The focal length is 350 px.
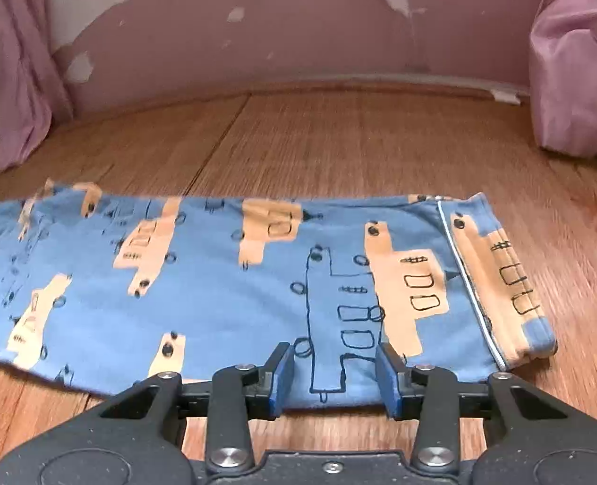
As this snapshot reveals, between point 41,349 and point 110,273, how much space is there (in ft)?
0.245

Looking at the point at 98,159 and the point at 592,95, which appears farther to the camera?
the point at 98,159

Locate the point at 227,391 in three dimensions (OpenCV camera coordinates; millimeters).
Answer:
(-18, 36, 79)

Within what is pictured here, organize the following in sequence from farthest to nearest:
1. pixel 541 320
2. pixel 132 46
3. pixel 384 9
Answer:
pixel 132 46 → pixel 384 9 → pixel 541 320

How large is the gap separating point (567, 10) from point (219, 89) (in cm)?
54.6

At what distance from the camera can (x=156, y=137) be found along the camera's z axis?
17.00 inches

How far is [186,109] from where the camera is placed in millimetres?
501

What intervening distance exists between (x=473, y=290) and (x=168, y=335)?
17.8 centimetres

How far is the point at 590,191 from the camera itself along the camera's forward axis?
0.278 meters

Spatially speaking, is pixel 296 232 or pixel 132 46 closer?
pixel 296 232

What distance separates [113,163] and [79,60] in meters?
0.405

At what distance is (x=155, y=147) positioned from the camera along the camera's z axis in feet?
1.337

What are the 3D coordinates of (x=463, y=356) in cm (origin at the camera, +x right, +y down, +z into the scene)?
(8.3, 5.7, 15.9)

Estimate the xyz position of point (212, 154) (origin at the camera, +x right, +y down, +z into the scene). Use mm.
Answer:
(-94, -96, 369)

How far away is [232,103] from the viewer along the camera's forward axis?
19.23 inches

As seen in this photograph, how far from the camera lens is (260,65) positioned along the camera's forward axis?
56.7cm

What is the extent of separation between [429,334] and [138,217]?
236mm

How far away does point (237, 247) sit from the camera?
0.236 metres

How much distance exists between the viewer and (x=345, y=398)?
150mm

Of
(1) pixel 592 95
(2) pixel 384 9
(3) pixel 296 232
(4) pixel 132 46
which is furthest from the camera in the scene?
(4) pixel 132 46

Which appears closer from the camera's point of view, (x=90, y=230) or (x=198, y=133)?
(x=90, y=230)

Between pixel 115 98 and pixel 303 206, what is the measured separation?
1.930ft

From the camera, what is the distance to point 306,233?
0.242 meters
